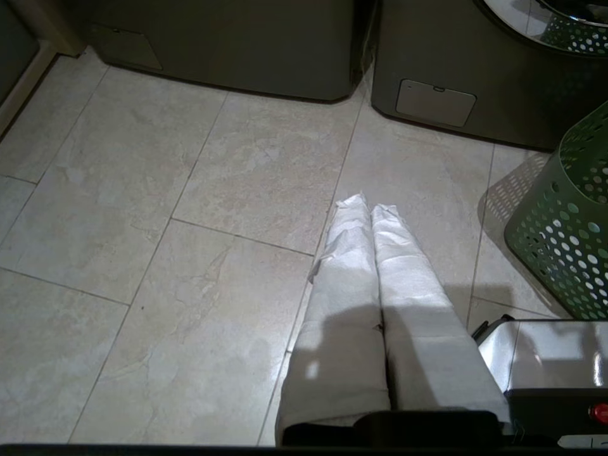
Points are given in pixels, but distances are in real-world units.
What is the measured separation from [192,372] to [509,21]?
2.835ft

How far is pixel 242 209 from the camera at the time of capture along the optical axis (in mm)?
946

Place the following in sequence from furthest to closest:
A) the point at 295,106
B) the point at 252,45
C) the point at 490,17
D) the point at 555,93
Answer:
1. the point at 295,106
2. the point at 252,45
3. the point at 555,93
4. the point at 490,17

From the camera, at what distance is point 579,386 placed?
557mm

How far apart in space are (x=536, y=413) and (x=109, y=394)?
2.472 feet

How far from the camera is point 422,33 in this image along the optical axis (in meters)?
0.761

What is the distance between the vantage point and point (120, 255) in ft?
3.022

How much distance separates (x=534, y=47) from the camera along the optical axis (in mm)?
710

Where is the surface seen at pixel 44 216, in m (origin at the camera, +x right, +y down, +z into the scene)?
(-0.590, -0.026, 0.969)

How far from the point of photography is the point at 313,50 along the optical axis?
0.882 metres

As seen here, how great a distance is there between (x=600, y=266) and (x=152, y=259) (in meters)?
0.853

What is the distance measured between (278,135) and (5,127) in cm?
67.4

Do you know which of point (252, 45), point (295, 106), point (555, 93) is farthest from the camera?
point (295, 106)

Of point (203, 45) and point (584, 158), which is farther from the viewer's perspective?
point (203, 45)

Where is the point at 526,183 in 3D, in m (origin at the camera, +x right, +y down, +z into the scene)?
(0.519, -0.105, 0.923)

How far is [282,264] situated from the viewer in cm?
89.0

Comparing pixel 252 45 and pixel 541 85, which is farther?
pixel 252 45

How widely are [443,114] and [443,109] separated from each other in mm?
19

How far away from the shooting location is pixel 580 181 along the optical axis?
0.843 m

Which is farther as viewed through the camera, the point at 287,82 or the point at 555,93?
the point at 287,82

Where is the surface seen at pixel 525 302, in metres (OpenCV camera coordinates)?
(0.460, 0.155, 0.821)

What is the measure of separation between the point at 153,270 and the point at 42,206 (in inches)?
12.56

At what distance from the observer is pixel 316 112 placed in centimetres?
103.7
